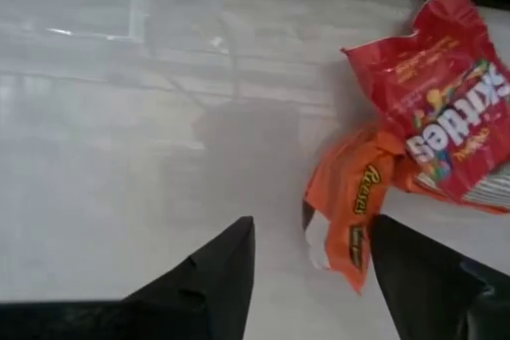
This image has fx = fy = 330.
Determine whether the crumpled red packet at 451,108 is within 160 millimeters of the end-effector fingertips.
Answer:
Yes.
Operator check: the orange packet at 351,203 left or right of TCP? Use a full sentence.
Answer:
Measured against the claw, the orange packet at 351,203 lies right.
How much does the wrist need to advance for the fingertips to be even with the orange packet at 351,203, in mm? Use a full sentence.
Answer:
The axial distance from the jaws to the orange packet at 351,203 is 8 millimeters.
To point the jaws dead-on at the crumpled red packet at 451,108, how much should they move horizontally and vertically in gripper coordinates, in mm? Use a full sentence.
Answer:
It's 53 millimeters right and 38 millimeters up in the gripper's frame.
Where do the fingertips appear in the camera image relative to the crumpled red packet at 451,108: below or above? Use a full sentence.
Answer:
The fingertips appear below the crumpled red packet at 451,108 in the camera image.
